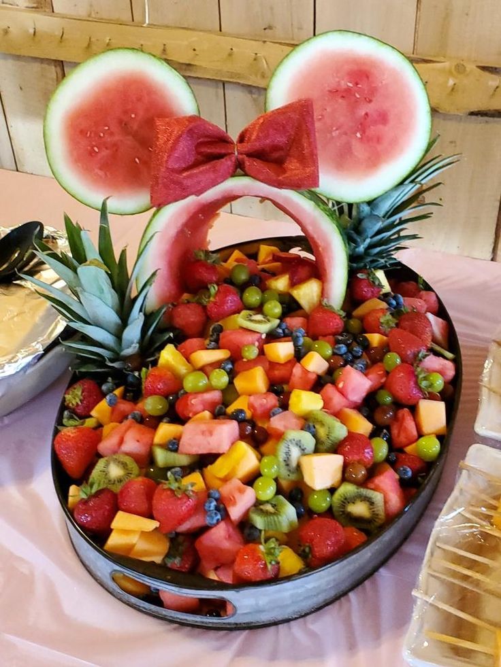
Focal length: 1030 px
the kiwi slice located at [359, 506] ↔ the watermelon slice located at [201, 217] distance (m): 0.350
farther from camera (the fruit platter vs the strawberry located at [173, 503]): fruit platter
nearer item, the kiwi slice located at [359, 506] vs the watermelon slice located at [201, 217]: kiwi slice
